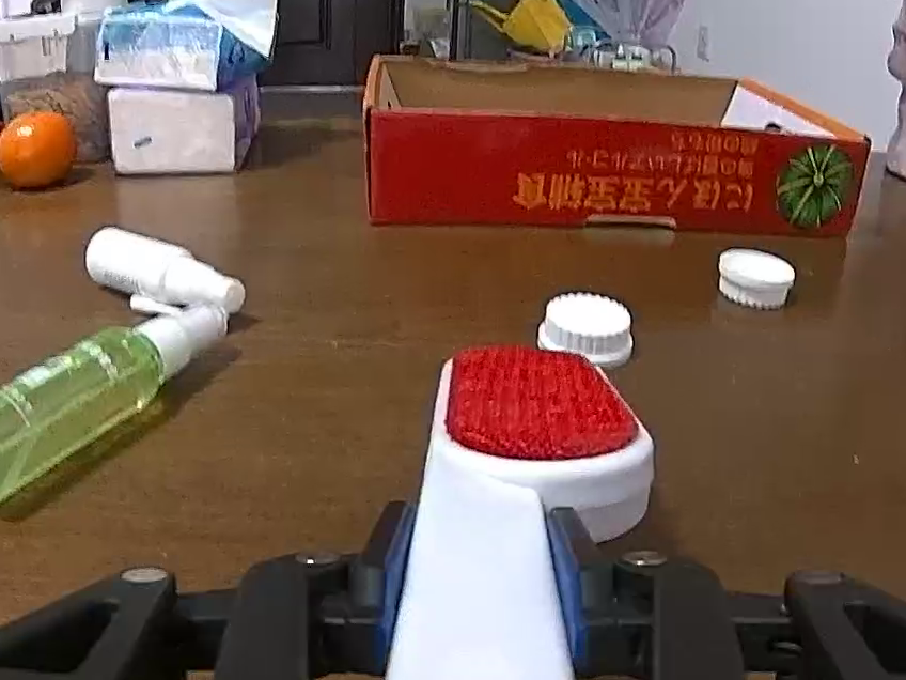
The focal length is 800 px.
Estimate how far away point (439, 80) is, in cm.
66.2
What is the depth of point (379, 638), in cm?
9.9
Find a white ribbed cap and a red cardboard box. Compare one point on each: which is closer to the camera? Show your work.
White ribbed cap: at (591, 325), depth ≈ 34.0 cm
Red cardboard box: at (466, 142), depth ≈ 46.0 cm
Compare the depths: 34.0 < 46.0
Answer: white ribbed cap
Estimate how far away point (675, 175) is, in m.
0.483
